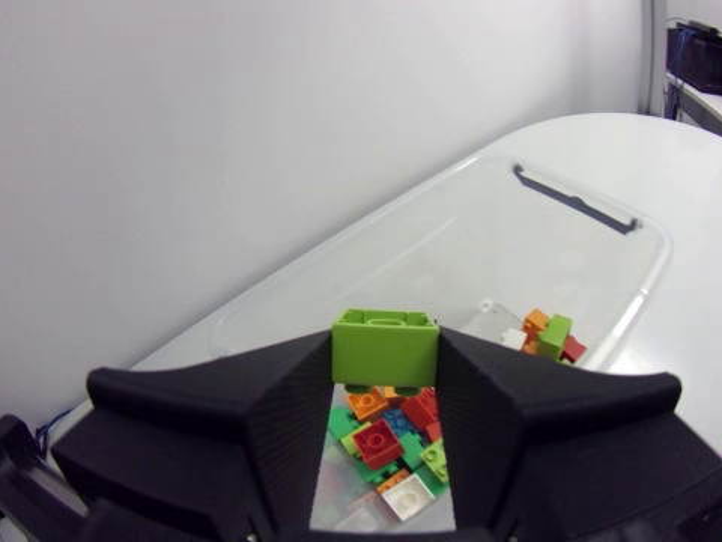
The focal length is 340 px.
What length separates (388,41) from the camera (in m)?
0.427

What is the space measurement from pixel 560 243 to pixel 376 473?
0.251 m

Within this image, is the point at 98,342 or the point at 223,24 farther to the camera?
the point at 98,342

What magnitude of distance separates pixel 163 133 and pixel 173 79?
69 mm

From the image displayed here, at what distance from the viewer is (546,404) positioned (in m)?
0.041

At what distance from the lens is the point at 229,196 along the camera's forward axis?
1.447ft

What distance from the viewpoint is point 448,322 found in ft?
1.130

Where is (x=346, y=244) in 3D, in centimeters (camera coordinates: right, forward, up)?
(-1.0, 24.6, 1.9)

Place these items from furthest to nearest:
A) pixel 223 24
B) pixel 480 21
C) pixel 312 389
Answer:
1. pixel 480 21
2. pixel 223 24
3. pixel 312 389

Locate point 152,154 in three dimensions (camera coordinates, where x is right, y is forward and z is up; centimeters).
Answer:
(-26.5, 35.4, 14.0)

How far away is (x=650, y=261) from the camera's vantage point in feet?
0.538

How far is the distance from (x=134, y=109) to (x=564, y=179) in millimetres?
462

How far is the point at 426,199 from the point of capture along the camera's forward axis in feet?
0.862

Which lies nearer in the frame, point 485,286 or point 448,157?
point 485,286

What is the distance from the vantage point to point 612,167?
0.473m

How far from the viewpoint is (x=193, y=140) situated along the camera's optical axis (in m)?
0.374

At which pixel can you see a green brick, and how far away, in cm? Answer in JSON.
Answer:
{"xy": [385, 345], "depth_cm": 9.8}

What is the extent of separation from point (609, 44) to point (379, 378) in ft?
4.110
